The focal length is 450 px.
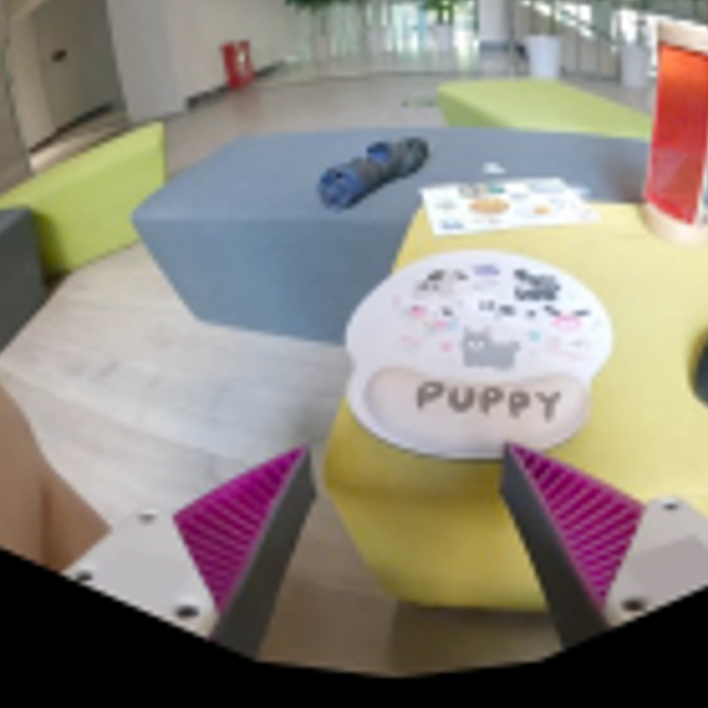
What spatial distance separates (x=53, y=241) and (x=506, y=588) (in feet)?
5.821

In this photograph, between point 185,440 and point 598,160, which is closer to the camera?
point 598,160

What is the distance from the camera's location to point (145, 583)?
3.13 inches

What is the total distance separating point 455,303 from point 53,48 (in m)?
7.779

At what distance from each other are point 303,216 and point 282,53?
19.951 feet

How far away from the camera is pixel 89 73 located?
5179 millimetres

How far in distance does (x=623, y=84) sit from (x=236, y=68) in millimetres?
4284

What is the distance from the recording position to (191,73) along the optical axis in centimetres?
395.0

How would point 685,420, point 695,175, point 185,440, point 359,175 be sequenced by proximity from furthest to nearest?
1. point 185,440
2. point 359,175
3. point 695,175
4. point 685,420

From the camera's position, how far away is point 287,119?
290.4 centimetres

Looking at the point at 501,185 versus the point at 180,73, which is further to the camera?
the point at 180,73

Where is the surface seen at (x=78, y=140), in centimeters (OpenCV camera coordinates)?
(-362.3, -248.4, 438.3)

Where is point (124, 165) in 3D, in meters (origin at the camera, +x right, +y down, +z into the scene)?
(-0.843, -0.627, 1.340)

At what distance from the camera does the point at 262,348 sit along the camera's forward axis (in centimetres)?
103.4

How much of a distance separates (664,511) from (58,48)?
7.986 meters

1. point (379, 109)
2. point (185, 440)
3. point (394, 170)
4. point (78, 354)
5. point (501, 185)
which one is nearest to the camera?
point (501, 185)

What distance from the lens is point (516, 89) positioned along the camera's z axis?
3.983 feet

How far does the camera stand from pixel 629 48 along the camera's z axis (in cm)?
259.0

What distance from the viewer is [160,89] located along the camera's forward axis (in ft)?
12.837

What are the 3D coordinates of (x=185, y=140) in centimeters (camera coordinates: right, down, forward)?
(-133.9, -157.1, 296.9)

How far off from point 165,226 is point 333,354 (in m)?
0.455

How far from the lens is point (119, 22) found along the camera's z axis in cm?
338.4

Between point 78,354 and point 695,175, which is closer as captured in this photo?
point 695,175
